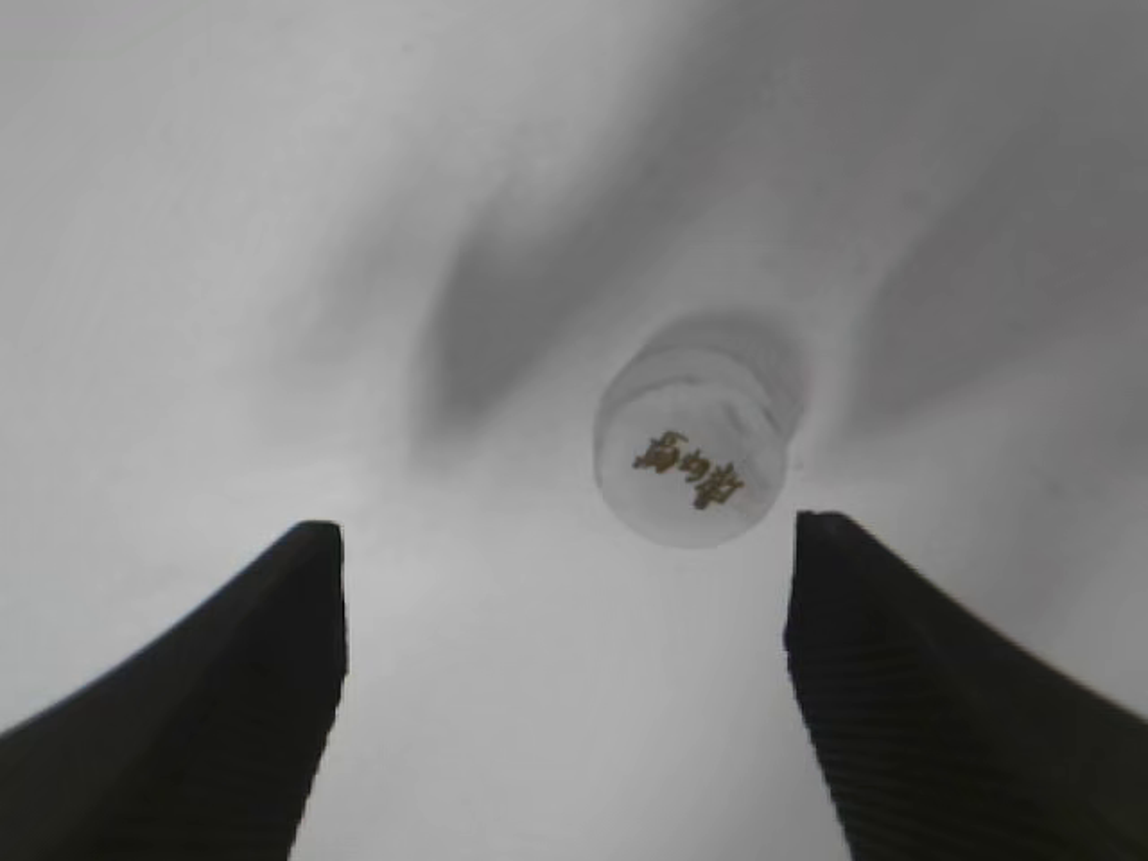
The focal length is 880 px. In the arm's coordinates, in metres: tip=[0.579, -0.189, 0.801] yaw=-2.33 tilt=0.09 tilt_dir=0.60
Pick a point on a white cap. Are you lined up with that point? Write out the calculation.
White cap: pixel (695, 451)
Spot straight below the gripper: (579, 500)
Gap right in the image: about 0.016 m
Gap up in the image: about 0.018 m
Image right, in the arm's axes = (cos(yaw), sin(yaw)) = (cos(-2.33), sin(-2.33)) = (-0.688, -0.725)
Image up, in the arm's axes = (-sin(yaw), cos(yaw)) = (0.725, -0.688)
Move = gap right * image right + gap up * image up = 0.016 * (-0.688, -0.725) + 0.018 * (0.725, -0.688) = (0.002, -0.024) m
New position = tip + move = (0.579, -0.189) + (0.002, -0.024) = (0.581, -0.213) m
Distance to move = sqrt(0.002^2 + (-0.024)^2) = 0.024 m
Lined up (within 0.02 m)? 0.024 >= 0.02, so no
